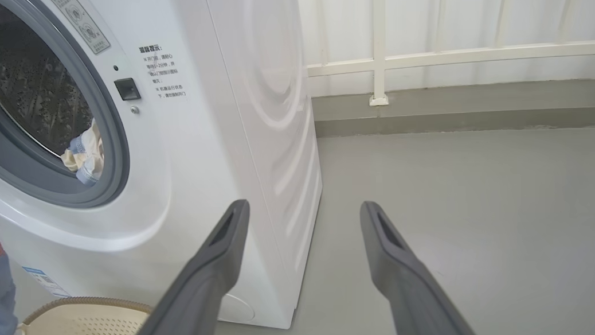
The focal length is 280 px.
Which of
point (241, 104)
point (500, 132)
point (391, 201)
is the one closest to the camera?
point (241, 104)

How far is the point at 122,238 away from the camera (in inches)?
16.74

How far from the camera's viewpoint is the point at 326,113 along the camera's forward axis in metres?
0.99

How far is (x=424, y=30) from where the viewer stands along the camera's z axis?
0.88 metres

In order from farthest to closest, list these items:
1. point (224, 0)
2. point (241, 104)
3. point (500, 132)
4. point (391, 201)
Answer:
point (500, 132) → point (391, 201) → point (241, 104) → point (224, 0)

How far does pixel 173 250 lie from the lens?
392mm

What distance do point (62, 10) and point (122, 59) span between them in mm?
66

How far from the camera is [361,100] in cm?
102.1

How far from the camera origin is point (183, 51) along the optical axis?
221 mm

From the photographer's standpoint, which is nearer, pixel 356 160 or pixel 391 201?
pixel 391 201

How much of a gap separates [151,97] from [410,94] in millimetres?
965

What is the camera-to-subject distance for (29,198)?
0.44 metres

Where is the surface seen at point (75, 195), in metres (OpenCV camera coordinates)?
(-0.328, 0.042, 0.405)

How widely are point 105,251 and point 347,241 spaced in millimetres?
454

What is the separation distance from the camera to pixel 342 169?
0.83 meters

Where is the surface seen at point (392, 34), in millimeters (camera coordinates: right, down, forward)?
(308, -432, 898)

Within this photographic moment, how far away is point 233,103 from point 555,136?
943 millimetres

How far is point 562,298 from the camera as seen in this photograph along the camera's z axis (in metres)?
0.44

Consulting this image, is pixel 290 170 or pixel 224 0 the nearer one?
pixel 224 0

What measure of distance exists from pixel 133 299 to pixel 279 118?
17.70 inches

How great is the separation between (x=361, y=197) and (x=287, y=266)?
0.33 m

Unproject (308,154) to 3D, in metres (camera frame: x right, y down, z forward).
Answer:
(0.024, -0.028, 0.607)

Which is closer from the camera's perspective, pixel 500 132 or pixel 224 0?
pixel 224 0
